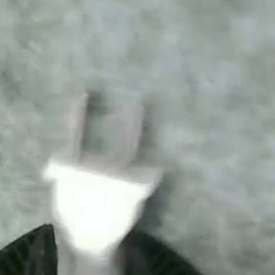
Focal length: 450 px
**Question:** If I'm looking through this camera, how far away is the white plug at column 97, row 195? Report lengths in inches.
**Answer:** 4 in.

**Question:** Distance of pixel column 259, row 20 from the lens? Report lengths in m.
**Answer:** 0.09 m.

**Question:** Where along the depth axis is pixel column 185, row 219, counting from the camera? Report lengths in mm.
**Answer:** 113 mm.

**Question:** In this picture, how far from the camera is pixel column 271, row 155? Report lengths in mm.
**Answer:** 100 mm.

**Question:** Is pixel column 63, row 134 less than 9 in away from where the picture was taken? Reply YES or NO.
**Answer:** YES.

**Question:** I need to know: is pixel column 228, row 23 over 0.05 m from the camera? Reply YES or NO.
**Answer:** YES.

